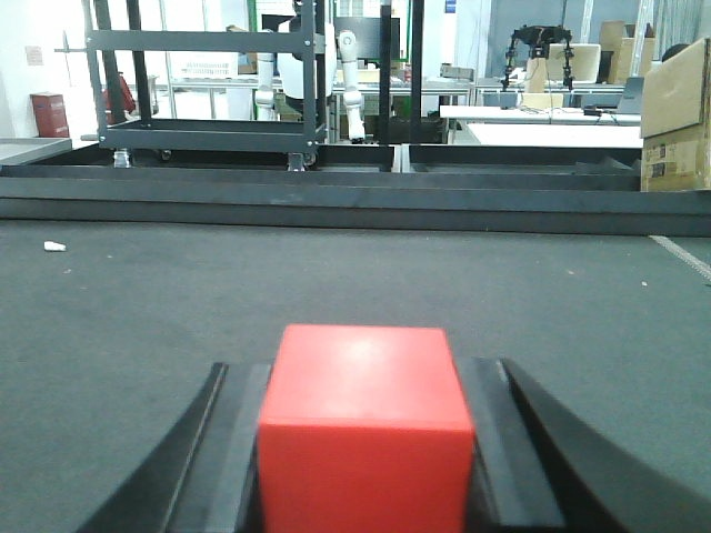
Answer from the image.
- Does the magnetic block @ 361,443 appear deeper in the image than the cardboard box @ 679,112?
a) Yes
b) No
- b) No
- Need depth of the white scrap @ 53,247 from the camera.
a) 70 in
b) 141 in
c) 34 in
d) 17 in
- c) 34 in
- Which of pixel 156,220 and the table @ 577,299 is the camera farther from?
a) pixel 156,220
b) the table @ 577,299
- a) pixel 156,220
- Camera distance of pixel 290,240?
a) 17 in
b) 36 in
- b) 36 in
- What's farther from the viewpoint: pixel 291,292 or pixel 208,483?
a) pixel 208,483
b) pixel 291,292
- b) pixel 291,292
- Out of pixel 424,390 and pixel 433,305, which is closer in?
a) pixel 433,305
b) pixel 424,390
- b) pixel 424,390
- How much distance lies between pixel 212,458 and the cardboard box @ 679,112, point to point?
a) 81 in
b) 43 in
c) 22 in
d) 153 in
- b) 43 in
- Distance of the table @ 577,299 relative to pixel 156,220?
a) 19 in
b) 43 in
c) 28 in
d) 65 in
- c) 28 in
